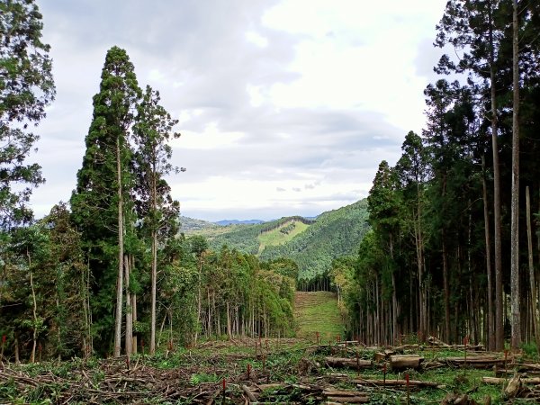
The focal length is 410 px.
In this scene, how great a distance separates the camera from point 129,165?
2158 cm

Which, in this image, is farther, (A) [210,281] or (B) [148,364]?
(A) [210,281]

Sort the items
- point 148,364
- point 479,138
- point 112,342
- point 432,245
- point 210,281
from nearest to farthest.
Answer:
1. point 148,364
2. point 479,138
3. point 112,342
4. point 432,245
5. point 210,281

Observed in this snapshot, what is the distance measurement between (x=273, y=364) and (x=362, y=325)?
40332 mm

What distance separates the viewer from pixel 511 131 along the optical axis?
1667 cm

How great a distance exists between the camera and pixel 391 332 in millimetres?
36031

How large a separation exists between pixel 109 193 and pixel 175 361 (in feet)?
31.8

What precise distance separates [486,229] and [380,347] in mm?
7267

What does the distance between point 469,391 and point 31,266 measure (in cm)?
1971

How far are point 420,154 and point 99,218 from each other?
1956cm

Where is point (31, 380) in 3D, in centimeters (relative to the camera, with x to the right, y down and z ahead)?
(-546, 407, 941)

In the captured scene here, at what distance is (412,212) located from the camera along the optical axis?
28.5 meters

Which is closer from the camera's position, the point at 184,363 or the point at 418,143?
the point at 184,363

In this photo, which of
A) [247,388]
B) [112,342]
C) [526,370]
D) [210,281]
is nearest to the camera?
[247,388]

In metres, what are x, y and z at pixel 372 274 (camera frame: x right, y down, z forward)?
(9.67, 6.86, 38.84)

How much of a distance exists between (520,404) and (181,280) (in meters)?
27.4

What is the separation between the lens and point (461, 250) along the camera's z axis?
24.3 metres

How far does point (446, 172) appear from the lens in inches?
806

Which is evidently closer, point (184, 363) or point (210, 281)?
point (184, 363)

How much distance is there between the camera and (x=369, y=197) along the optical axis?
2859 centimetres

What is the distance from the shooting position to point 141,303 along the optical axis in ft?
86.5

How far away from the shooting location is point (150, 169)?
22234mm

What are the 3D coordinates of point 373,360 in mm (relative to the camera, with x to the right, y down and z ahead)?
(3149, 4784, 12430)
